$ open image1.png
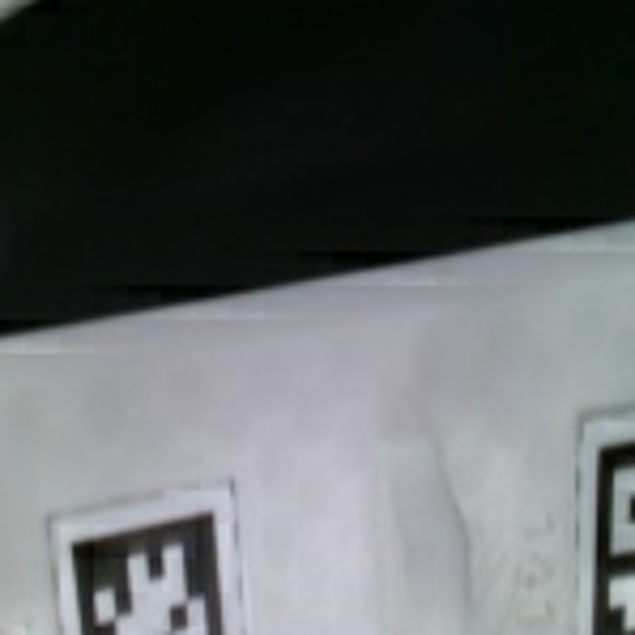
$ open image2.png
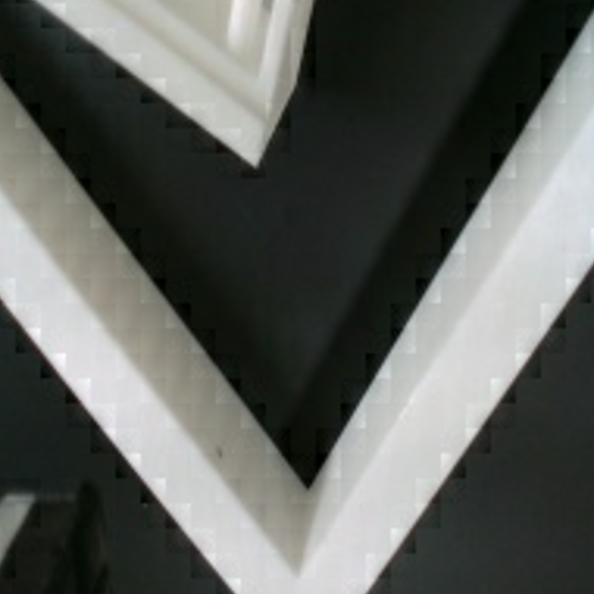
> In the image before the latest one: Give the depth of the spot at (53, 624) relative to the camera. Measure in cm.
9.3 cm.
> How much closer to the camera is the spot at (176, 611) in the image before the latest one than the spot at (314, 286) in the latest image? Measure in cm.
9.3 cm.
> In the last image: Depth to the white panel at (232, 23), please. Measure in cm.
11.8 cm.
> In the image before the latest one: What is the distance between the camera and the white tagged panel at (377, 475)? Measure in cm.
9.4 cm.
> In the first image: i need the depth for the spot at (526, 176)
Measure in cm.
10.2 cm.
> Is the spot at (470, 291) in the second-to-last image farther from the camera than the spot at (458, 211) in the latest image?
No.
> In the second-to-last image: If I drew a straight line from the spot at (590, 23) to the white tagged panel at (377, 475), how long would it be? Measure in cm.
4.8 cm.
